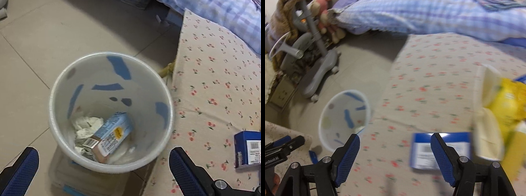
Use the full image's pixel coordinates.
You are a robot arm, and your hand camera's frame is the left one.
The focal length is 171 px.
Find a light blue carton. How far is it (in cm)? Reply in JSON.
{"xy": [113, 133], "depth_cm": 34.6}
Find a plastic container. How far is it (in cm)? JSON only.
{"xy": [88, 186], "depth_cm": 34.7}
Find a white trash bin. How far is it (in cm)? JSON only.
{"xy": [65, 80], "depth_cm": 25.3}
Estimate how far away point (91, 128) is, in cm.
35.7
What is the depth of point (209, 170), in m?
0.196
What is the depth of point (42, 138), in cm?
49.8
